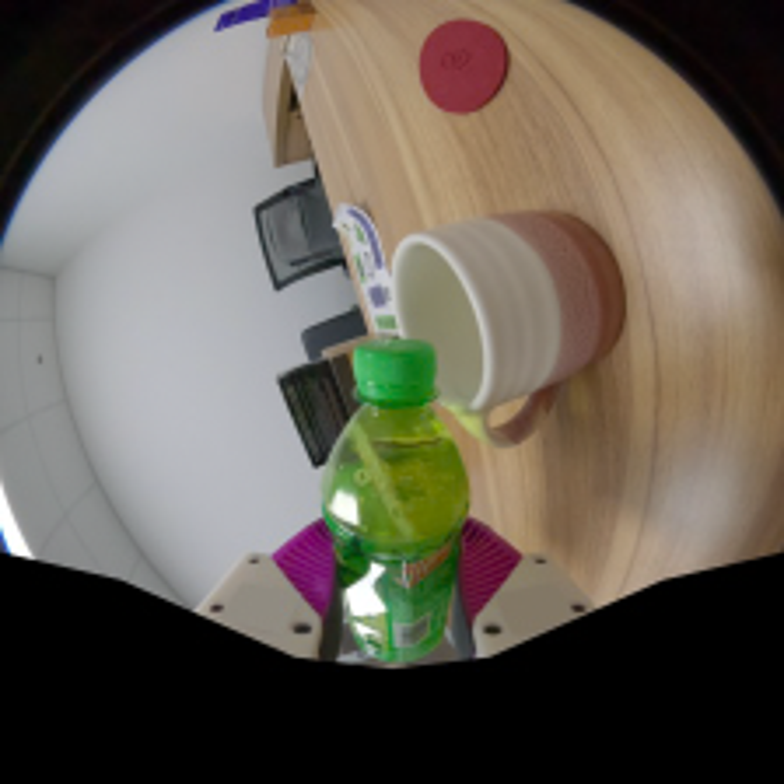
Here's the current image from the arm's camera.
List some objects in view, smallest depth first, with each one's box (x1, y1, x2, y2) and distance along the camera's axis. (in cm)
white and pink mug: [392, 214, 626, 448], 9.1 cm
black office chair: [256, 175, 346, 290], 99.1 cm
black office chair: [301, 308, 368, 360], 131.2 cm

